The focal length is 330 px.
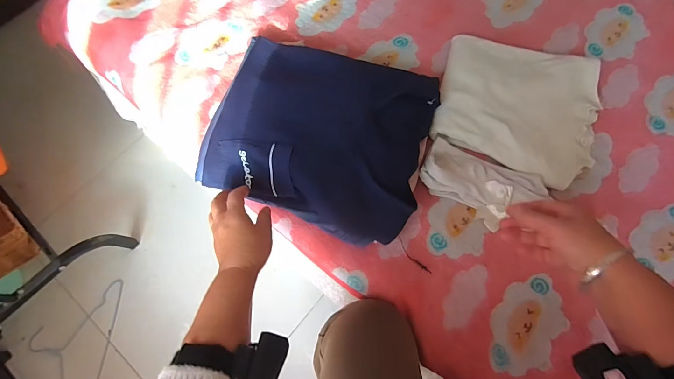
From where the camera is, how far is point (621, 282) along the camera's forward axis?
304 millimetres

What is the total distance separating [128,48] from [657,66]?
1.030 metres

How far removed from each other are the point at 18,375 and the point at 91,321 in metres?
0.203

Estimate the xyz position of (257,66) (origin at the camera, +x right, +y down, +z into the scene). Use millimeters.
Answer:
(-138, -212, 571)

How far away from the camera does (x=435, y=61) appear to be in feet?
2.171

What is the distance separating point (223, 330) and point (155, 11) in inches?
25.87

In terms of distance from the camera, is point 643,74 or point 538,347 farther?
point 643,74

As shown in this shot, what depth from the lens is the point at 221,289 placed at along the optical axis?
1.232 feet

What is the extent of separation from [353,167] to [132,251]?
806 millimetres

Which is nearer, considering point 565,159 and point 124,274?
point 565,159

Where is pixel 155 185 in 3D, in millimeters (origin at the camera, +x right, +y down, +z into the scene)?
(-525, -13, 956)

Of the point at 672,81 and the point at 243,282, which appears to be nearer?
the point at 243,282

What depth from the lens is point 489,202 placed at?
1.804ft

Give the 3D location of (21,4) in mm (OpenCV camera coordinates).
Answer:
(-1197, -703, 1253)

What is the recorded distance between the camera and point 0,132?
3.916 ft

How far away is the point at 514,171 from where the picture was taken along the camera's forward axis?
1.864 ft

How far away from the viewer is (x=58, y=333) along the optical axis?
2.921ft

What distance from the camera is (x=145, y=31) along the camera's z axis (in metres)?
0.656

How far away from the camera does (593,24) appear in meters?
0.681

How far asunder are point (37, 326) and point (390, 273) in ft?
3.269

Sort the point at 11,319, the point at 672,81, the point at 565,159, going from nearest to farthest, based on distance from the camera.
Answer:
1. the point at 565,159
2. the point at 672,81
3. the point at 11,319

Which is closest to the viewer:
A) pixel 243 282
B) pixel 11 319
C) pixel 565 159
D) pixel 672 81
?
pixel 243 282

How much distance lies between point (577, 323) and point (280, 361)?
44.4cm
